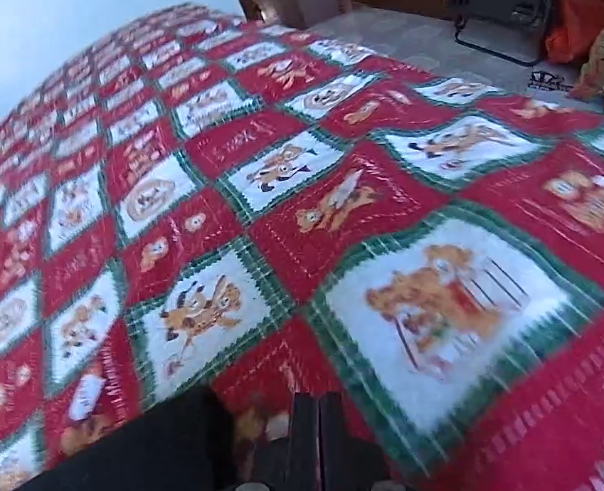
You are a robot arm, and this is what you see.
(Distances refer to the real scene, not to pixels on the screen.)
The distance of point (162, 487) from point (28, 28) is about 2.431 meters.
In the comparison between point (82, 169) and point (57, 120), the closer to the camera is point (82, 169).
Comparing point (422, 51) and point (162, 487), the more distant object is point (422, 51).
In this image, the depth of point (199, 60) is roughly 0.657 meters.
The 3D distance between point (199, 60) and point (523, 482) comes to 0.710 meters.
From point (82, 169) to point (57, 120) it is 0.368 meters.
